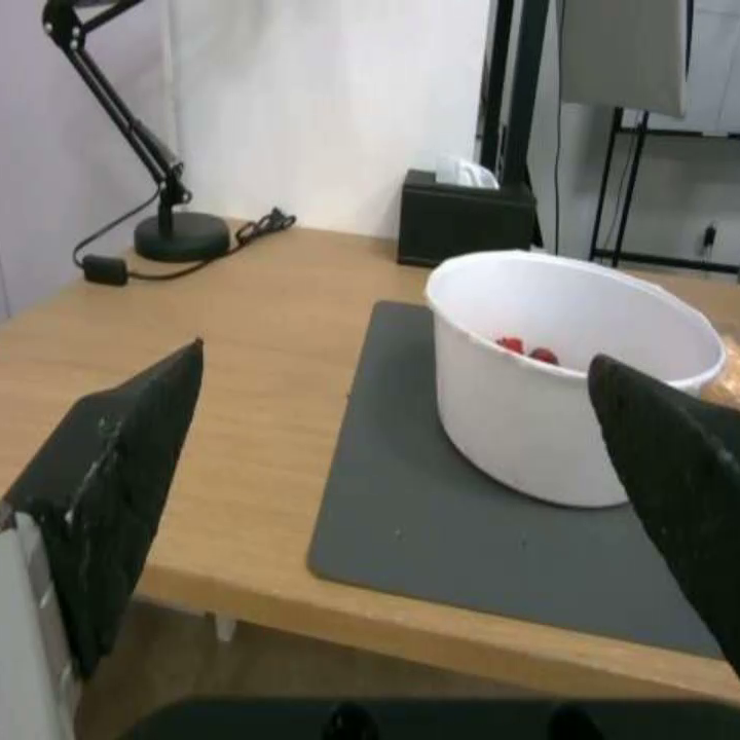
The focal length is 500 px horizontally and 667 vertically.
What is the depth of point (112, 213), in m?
0.968
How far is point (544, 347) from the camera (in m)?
0.526
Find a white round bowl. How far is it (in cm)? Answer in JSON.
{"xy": [518, 417], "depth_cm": 36.3}
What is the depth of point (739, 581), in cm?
8.2
